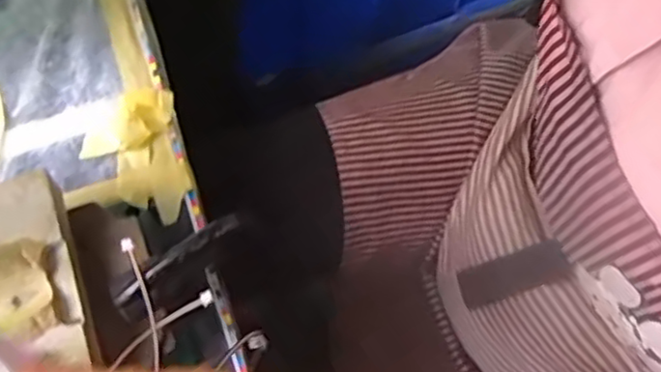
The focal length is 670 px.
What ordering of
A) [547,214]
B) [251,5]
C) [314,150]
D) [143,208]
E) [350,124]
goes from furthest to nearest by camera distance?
1. [251,5]
2. [314,150]
3. [350,124]
4. [547,214]
5. [143,208]

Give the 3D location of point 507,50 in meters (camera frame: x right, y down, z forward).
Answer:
(0.130, -0.099, 0.508)

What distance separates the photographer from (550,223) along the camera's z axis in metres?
0.406

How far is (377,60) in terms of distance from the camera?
34.99 inches

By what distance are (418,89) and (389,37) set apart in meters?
0.382

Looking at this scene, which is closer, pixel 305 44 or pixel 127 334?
pixel 127 334

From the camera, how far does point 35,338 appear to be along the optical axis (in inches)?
11.21

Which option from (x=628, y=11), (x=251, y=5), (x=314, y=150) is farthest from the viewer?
(x=251, y=5)

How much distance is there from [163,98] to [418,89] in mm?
200

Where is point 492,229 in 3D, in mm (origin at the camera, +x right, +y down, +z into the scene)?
(100, 27, 423)

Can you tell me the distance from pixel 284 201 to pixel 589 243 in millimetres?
215

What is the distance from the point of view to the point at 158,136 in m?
0.384

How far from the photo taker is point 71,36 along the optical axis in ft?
1.328

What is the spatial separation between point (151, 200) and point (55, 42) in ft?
0.393

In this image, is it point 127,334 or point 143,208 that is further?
point 143,208

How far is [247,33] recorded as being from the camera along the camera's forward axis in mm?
705

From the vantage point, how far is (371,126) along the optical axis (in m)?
0.467

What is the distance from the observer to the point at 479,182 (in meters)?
0.438

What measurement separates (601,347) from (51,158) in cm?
32.8

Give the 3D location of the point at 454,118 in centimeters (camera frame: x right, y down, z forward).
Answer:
(8.6, -4.7, 48.0)

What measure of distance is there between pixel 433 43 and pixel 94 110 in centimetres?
60.6

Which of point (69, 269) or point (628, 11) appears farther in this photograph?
point (69, 269)

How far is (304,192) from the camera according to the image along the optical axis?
1.668 ft
